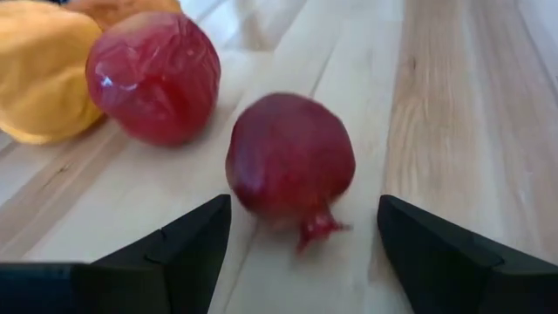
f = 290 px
**If this photo were flipped vertically, would the larger yellow fruit @ (39, 64) appear on the right or left side of the gripper?
[A] right
[B] left**
B

**Which direction, right or left, do you sweep the red fruit @ (153, 74) to get it closer to the gripper, as the camera sees it?
[A] left
[B] right**
B

**After rotating the image 180 degrees, does the maroon pomegranate @ (290, 159) appear to the left of the larger yellow fruit @ (39, 64)?
[A] no
[B] yes**
B

**Is `depth(the larger yellow fruit @ (39, 64)) - depth(the maroon pomegranate @ (290, 159))` positive or negative?
[A] negative
[B] positive**
B

**Which direction, left or right, do you sweep the red fruit @ (153, 74) to get it closer to the gripper, as the camera sees it?
[A] left
[B] right**
B

**Advising a photographer using on-camera flash on two matching objects: which risks being overexposed, the larger yellow fruit @ (39, 64) or the maroon pomegranate @ (290, 159)?
[A] the larger yellow fruit
[B] the maroon pomegranate**
B

